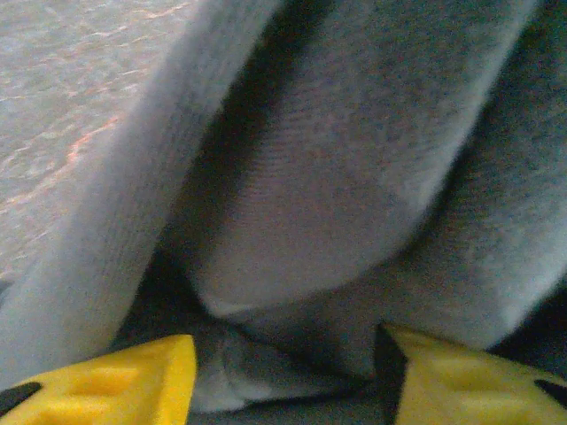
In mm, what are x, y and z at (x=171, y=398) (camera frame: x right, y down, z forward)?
(-23, 39, 74)

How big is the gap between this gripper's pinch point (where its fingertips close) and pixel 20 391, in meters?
0.057

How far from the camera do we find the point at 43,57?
322 millimetres

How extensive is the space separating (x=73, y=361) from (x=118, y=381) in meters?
0.014

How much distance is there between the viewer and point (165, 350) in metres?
0.078

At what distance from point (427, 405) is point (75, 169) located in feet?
0.995

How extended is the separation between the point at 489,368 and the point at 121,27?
419 millimetres

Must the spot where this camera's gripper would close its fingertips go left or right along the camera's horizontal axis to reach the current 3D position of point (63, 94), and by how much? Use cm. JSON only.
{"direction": "left", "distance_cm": 19.5}

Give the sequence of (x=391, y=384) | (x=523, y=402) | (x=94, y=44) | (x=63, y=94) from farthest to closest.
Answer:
(x=94, y=44) > (x=63, y=94) > (x=391, y=384) > (x=523, y=402)

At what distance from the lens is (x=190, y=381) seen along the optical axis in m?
0.088

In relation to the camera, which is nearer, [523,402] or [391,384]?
[523,402]

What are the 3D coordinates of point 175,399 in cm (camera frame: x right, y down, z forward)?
(-2.3, 4.1, 7.6)

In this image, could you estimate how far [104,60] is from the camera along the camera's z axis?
33.5 cm

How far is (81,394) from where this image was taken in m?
0.065

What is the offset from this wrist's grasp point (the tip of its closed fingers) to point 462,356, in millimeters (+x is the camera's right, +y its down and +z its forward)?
(37, -5, -22)

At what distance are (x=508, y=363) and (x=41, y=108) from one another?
0.364 m

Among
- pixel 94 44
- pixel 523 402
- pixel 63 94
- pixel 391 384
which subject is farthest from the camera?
pixel 94 44

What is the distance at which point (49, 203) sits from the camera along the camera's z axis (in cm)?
26.8

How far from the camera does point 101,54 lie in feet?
1.105

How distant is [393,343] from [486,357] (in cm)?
1.8

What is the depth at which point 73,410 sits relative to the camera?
0.059 m

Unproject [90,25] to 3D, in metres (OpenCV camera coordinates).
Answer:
(-0.191, -0.191, 0.350)

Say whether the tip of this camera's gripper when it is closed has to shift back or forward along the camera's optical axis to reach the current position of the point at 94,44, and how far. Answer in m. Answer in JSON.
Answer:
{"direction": "forward", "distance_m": 0.247}

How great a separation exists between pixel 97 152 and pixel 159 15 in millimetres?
184

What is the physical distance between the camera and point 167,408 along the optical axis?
0.233ft

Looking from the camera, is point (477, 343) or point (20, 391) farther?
point (477, 343)
